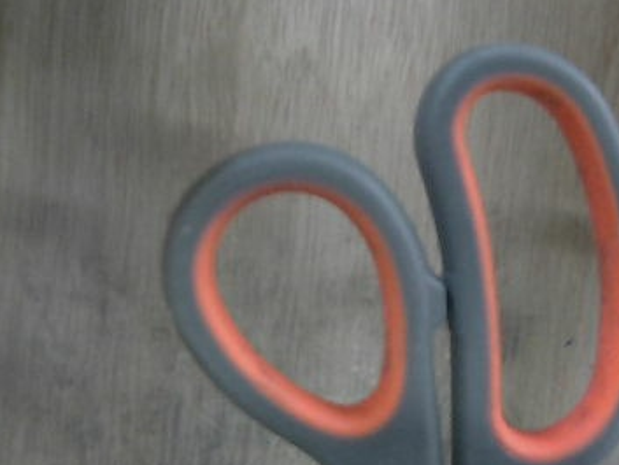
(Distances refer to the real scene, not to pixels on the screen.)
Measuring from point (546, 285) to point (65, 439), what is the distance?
0.123 metres

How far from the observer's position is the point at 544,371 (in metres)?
0.204

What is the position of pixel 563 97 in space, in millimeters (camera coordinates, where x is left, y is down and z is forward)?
(-43, -23, 137)

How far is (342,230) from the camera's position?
195 mm

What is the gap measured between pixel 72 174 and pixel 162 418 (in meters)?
0.061

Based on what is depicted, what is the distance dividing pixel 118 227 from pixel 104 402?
42 mm

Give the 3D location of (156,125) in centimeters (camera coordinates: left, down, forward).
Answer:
(3.4, -2.4, 19.0)

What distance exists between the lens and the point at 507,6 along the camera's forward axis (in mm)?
191

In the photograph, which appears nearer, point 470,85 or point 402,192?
point 470,85

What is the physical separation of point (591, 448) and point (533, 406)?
0.073 meters

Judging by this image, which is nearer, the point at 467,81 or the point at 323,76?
the point at 467,81

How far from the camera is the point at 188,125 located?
0.624ft

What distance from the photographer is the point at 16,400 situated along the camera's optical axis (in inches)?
7.71

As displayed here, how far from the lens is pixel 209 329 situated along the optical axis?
0.425 feet

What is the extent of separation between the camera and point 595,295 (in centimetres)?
20.2

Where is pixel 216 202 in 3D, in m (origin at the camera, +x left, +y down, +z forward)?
(0.015, -0.005, 0.132)

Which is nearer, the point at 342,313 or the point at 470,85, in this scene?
the point at 470,85

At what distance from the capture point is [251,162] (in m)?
0.132

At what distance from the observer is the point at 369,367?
19.9 centimetres

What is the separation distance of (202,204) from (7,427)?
98 mm

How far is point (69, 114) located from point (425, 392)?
10.7 cm
